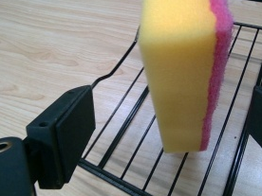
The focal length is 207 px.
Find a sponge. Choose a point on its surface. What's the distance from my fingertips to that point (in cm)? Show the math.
Where the fingertips would meet: at (170, 103), depth ≈ 11.2 cm
Sponge: at (181, 62), depth ≈ 7.2 cm
Forward = object depth − fingertip depth = 7.2 − 11.2 = -4.0 cm
Right of the fingertips ≈ 0.1 cm
Down from the fingertips ≈ -1.6 cm
Straight-line distance = √(forward² + right² + down²) = √((-4.0)² + 0.1² + (-1.6)²) = 4.3 cm
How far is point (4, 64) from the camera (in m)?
0.29
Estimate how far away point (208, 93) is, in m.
0.09
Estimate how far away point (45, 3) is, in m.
0.38
